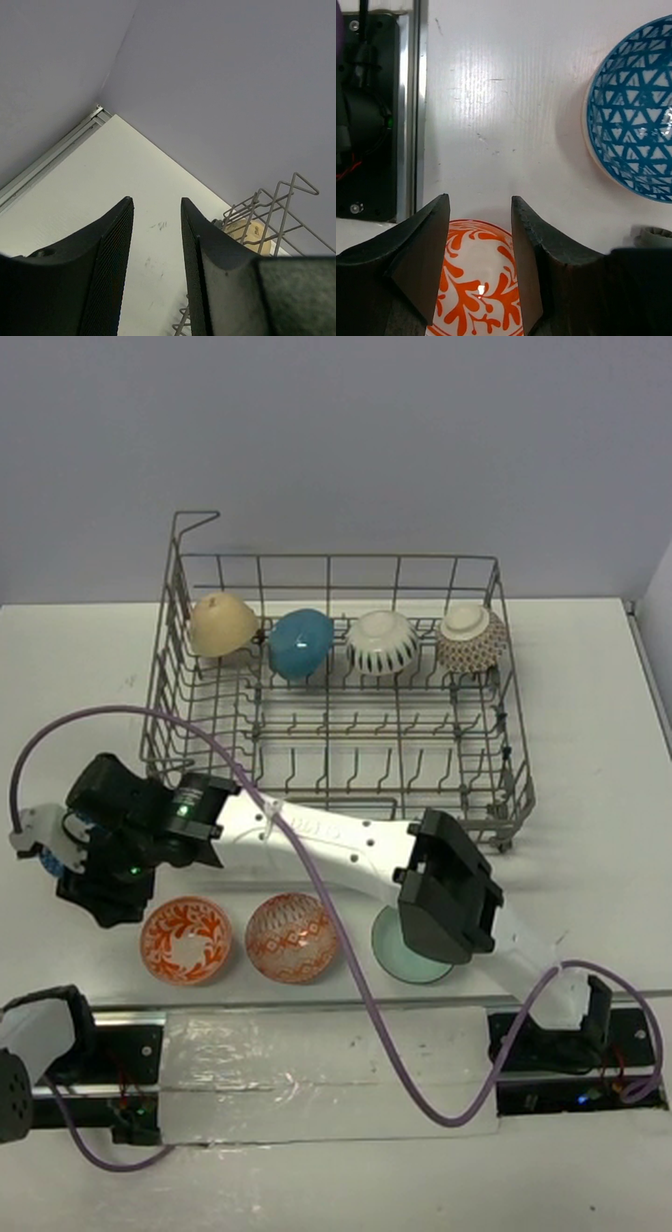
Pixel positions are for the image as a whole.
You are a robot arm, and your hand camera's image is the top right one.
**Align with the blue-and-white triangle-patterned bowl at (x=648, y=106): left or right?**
right

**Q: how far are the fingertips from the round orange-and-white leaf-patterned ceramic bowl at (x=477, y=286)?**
150 millimeters

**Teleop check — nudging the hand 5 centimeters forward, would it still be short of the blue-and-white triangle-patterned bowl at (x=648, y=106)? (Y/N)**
Y

